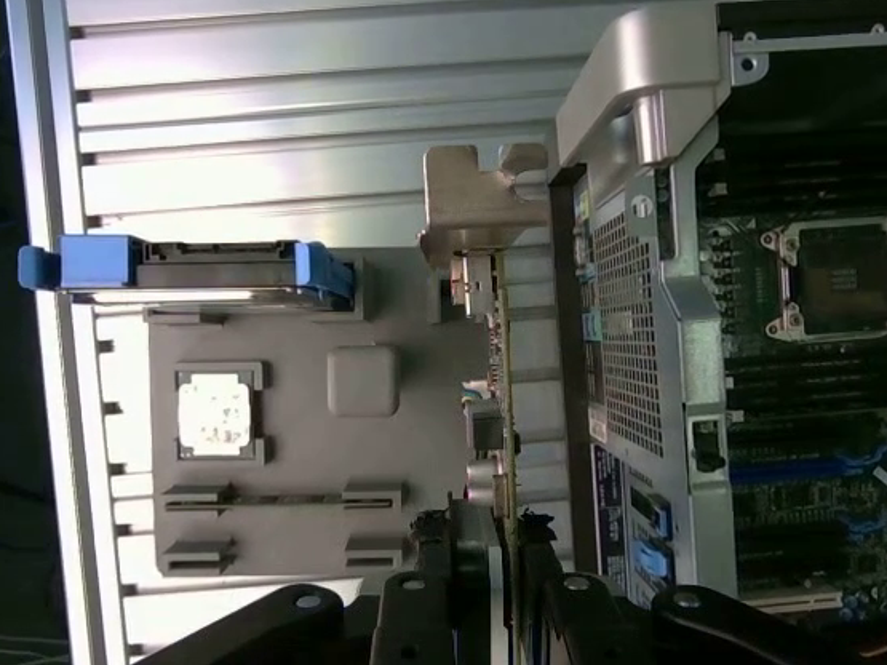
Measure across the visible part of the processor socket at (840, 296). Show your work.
Actual size ≈ 7.4 cm
Endpoints: (837, 219), (843, 339)
Size in the image = √((843 - 837)² + (339 - 219)²) = 120 px
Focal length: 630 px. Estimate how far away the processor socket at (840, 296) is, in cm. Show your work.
Depth = focal length · actual size / size in the image = 630 · 7.4 / 120 = 38.9 cm
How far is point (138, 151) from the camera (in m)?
0.401
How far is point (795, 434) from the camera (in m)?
0.391
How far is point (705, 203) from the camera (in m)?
0.383
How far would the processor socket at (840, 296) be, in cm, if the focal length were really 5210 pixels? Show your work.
Depth = focal length · actual size / size in the image = 5210 · 7.4 / 120 = 321.3 cm
